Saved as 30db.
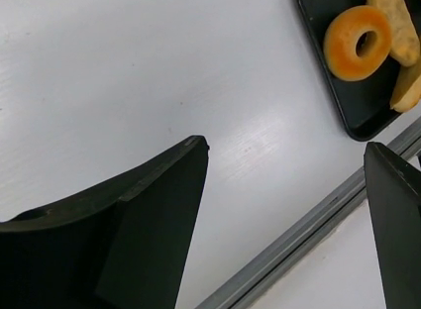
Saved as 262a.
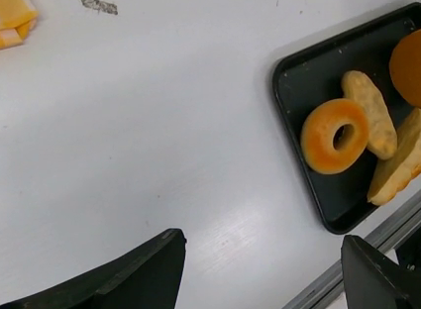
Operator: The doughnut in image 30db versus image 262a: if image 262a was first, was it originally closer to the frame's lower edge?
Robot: yes
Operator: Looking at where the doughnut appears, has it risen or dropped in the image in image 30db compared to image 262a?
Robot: risen
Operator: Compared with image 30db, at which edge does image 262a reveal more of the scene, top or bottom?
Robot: top
